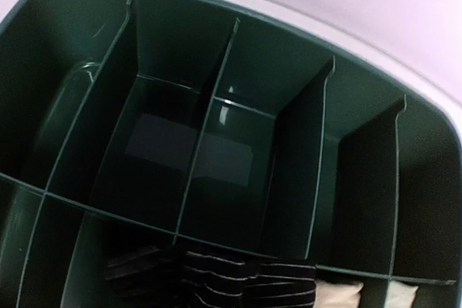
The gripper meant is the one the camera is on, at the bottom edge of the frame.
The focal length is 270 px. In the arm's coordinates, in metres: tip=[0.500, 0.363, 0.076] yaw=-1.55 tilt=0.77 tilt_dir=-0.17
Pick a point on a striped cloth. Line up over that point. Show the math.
Striped cloth: pixel (255, 289)
Where the gripper would land: (188, 282)
Error right in the picture ≈ 0.016 m
Error up in the picture ≈ 0.007 m (measured in the arm's xy plane; from this camera angle, the point appears below the landing spot)
Picture right, in the arm's axes = (cos(yaw), sin(yaw)) = (cos(-1.55), sin(-1.55)) = (0.021, -1.000)
Picture up, in the arm's axes = (-sin(yaw), cos(yaw)) = (1.000, 0.021)
Move = error right * picture right + error up * picture up = 0.016 * (0.021, -1.000) + 0.007 * (1.000, 0.021) = (0.007, -0.016) m
Goal = tip + move = (0.500, 0.363) + (0.007, -0.016) = (0.507, 0.347) m
Length of the move = sqrt(0.007^2 + (-0.016)^2) = 0.017 m
Already lined up (within 0.02 m)? 0.017 < 0.02, so yes
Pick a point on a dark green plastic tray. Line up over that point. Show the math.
Dark green plastic tray: pixel (139, 114)
Where the gripper would land: (188, 282)
Error right in the picture ≈ -0.036 m
Error up in the picture ≈ 0.114 m
Picture right, in the arm's axes = (cos(yaw), sin(yaw)) = (cos(-1.55), sin(-1.55)) = (0.021, -1.000)
Picture up, in the arm's axes = (-sin(yaw), cos(yaw)) = (1.000, 0.021)
Move = error right * picture right + error up * picture up = -0.036 * (0.021, -1.000) + 0.114 * (1.000, 0.021) = (0.113, 0.038) m
Goal = tip + move = (0.500, 0.363) + (0.113, 0.038) = (0.613, 0.401) m
Length of the move = sqrt(0.113^2 + 0.038^2) = 0.119 m
Already lined up (within 0.02 m)? 0.119 >= 0.02, so no
